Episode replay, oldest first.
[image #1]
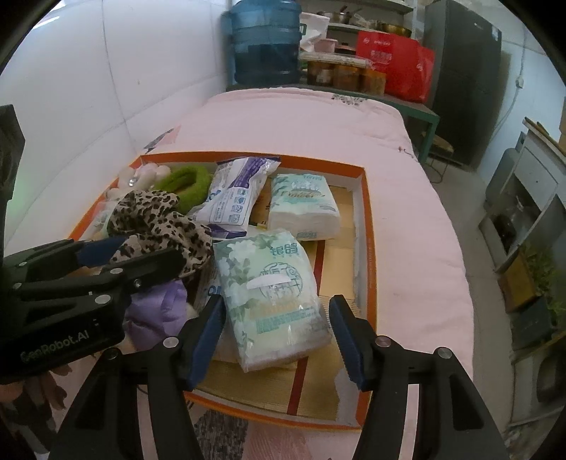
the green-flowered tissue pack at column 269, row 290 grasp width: 2.0 in.
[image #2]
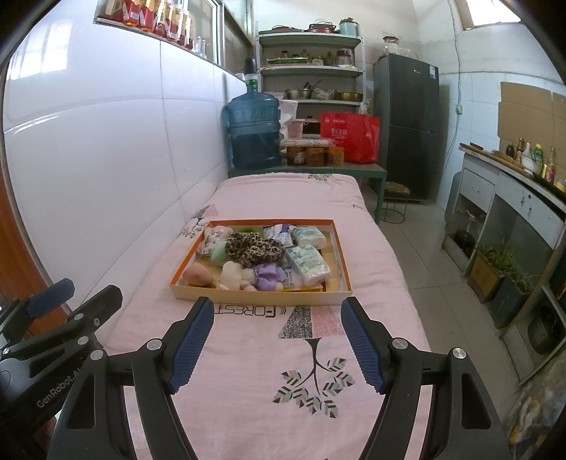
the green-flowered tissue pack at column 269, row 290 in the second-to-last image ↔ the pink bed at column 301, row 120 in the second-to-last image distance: 14.4 in.
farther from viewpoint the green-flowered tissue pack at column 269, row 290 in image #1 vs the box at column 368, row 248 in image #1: The box.
